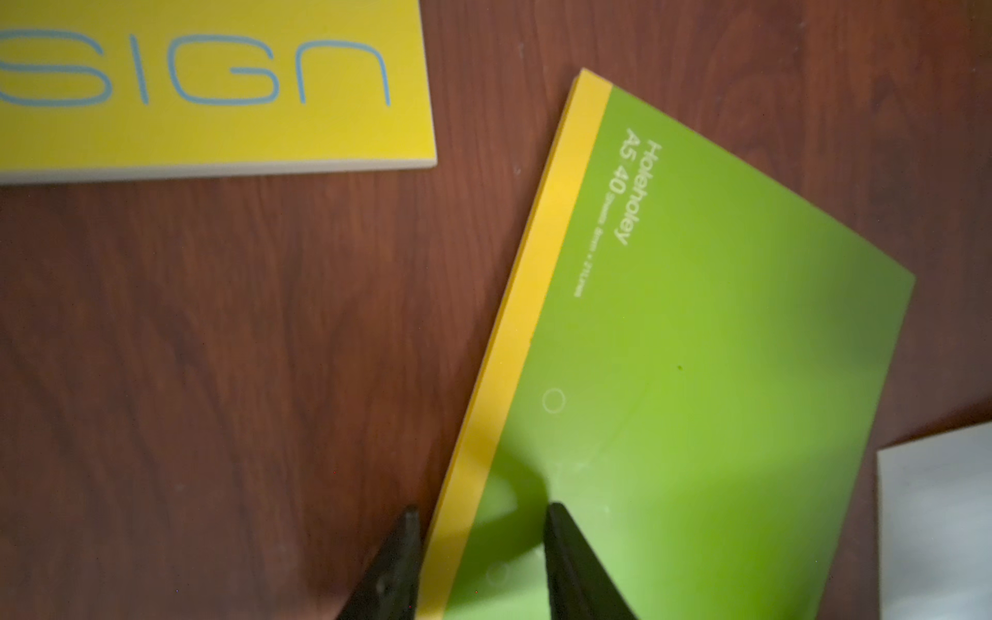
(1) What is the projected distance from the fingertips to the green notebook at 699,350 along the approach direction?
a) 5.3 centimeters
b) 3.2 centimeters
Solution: b) 3.2 centimeters
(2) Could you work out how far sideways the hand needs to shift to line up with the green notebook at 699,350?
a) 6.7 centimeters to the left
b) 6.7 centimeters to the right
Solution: b) 6.7 centimeters to the right
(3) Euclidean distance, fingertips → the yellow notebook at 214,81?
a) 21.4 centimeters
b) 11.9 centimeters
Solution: b) 11.9 centimeters
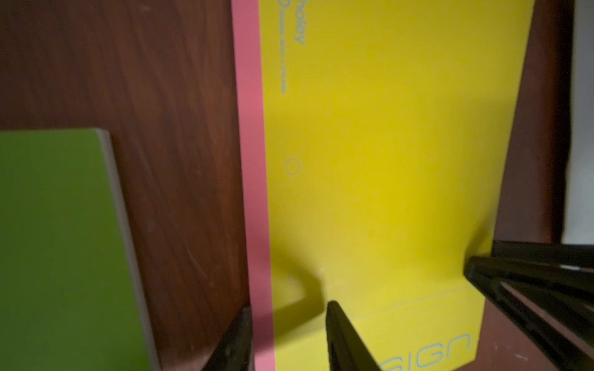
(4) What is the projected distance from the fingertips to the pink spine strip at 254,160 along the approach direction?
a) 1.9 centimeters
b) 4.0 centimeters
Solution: a) 1.9 centimeters
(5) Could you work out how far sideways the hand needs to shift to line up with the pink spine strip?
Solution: 1.6 centimeters to the left
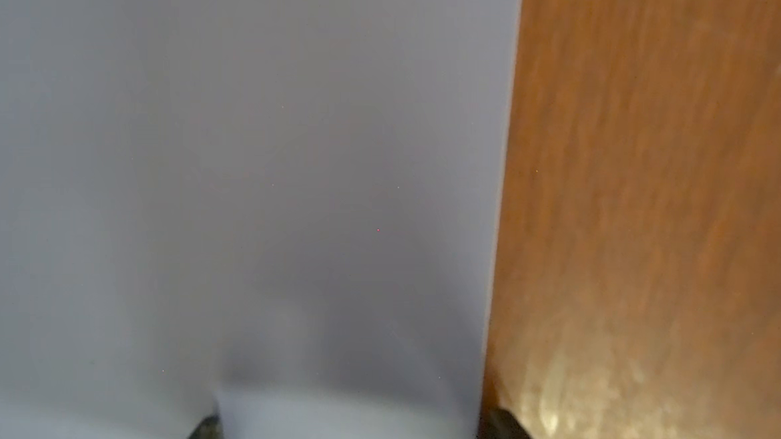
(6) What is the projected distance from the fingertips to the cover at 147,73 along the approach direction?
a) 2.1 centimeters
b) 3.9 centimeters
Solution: a) 2.1 centimeters
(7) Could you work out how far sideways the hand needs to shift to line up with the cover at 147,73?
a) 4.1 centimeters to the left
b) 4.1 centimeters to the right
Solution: a) 4.1 centimeters to the left
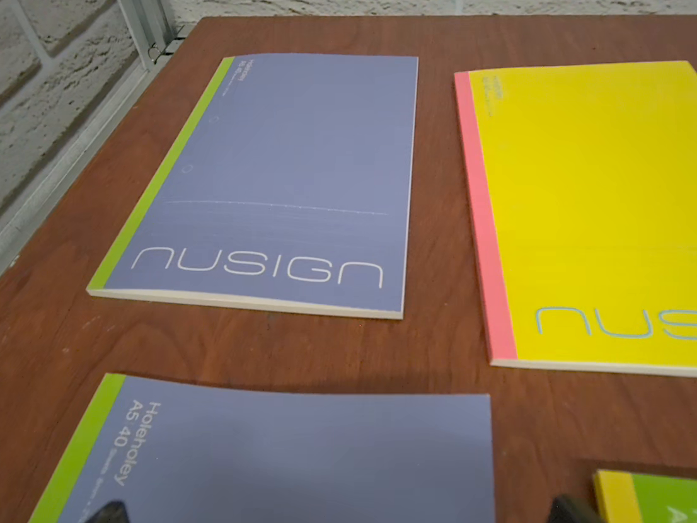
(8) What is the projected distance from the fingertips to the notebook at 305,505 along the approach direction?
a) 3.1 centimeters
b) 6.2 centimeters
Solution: a) 3.1 centimeters
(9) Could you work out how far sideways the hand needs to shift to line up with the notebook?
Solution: 1.4 centimeters to the left
